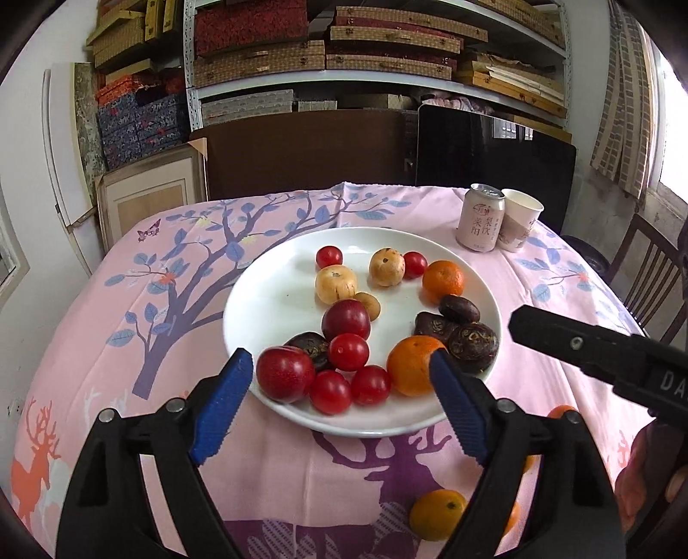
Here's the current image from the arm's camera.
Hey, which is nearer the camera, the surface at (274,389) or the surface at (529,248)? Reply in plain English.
Depth-wise, of the surface at (274,389) and the surface at (529,248), the nearer is the surface at (274,389).
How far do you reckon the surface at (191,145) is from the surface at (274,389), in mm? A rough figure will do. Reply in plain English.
Going straight from the surface at (191,145) to the surface at (274,389) covers 1077 mm.
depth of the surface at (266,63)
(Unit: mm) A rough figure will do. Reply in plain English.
The distance from the camera to the surface at (266,63) is 719 mm.
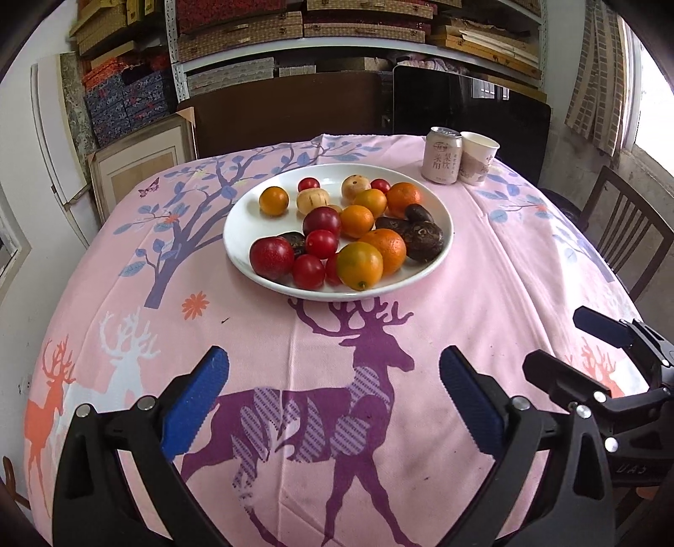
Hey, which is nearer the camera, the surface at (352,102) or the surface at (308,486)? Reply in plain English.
Depth-wise, of the surface at (352,102) and the surface at (308,486), the nearer is the surface at (308,486).
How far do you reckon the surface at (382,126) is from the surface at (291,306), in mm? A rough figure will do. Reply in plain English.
Going straight from the surface at (382,126) to the surface at (291,306) covers 1075 mm.
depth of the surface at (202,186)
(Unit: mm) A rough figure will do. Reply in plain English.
The distance from the camera to the surface at (202,186) is 409 mm.
